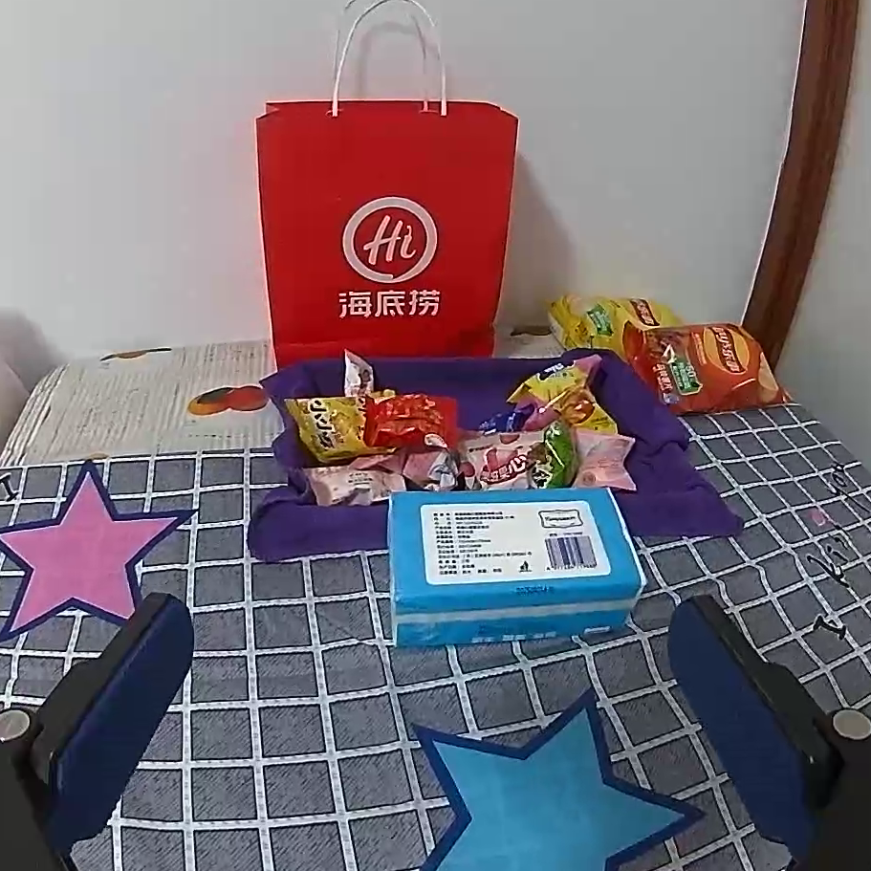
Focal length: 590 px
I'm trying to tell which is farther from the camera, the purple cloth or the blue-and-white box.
The purple cloth
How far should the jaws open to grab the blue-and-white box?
Approx. 9.8 cm
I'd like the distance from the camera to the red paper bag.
Approx. 48.4 cm
